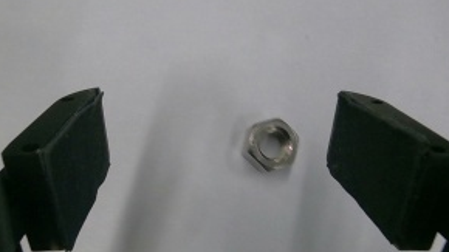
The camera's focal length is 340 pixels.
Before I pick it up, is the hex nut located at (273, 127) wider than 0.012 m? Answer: yep
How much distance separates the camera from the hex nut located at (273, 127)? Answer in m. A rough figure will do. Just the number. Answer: 0.14
